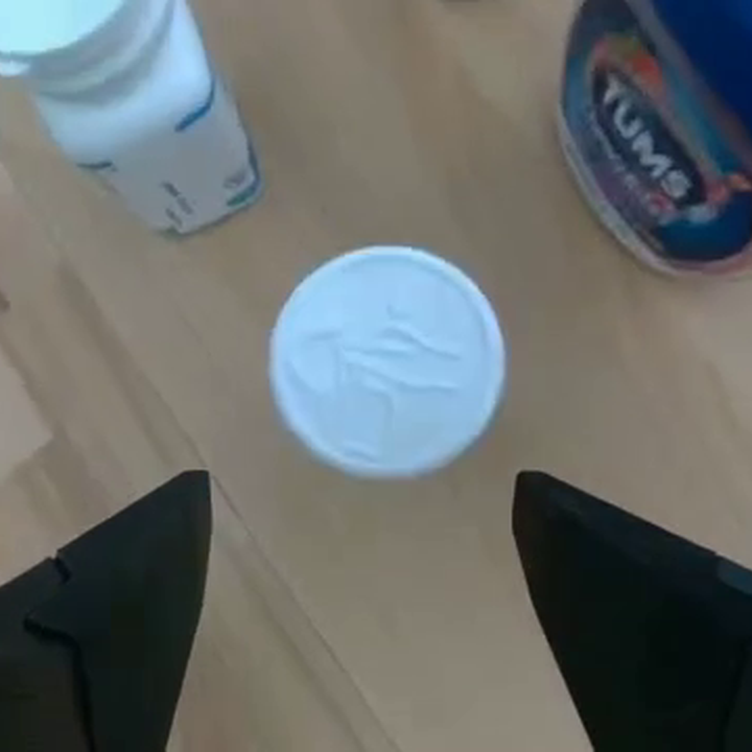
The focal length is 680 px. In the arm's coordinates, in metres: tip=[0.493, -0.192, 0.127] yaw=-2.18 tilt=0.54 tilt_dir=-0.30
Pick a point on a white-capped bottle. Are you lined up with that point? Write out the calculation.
White-capped bottle: at (387, 360)
Going straight down, the gripper lands at: (373, 493)
Offset right in the picture ≈ 0.002 m
Offset up in the picture ≈ 0.021 m
Picture right, in the arm's axes = (cos(yaw), sin(yaw)) = (cos(-2.18), sin(-2.18)) = (-0.572, -0.820)
Picture up, in the arm's axes = (-sin(yaw), cos(yaw)) = (0.820, -0.572)
Move = offset right × picture right + offset up × picture up = 0.002 × (-0.572, -0.820) + 0.021 × (0.820, -0.572) = (0.016, -0.014) m
New position = tip + move = (0.493, -0.192) + (0.016, -0.014) = (0.509, -0.206) m
Length of the move = √(0.016² + (-0.014)²) = 0.021 m
Lined up (within 0.02 m)? 0.021 ≥ 0.02, so no
